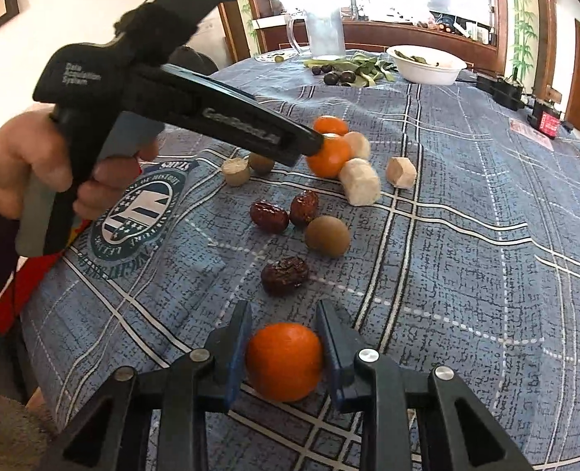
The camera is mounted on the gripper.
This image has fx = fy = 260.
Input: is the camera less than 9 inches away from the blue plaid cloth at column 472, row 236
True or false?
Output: True
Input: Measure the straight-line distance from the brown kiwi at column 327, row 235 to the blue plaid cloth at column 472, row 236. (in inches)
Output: 4.0 inches
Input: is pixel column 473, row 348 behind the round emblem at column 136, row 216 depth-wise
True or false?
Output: False
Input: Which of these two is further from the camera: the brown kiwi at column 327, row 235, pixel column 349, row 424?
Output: The brown kiwi at column 327, row 235
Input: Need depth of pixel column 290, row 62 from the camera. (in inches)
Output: 20.0 inches
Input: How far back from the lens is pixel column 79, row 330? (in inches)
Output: 5.0 inches
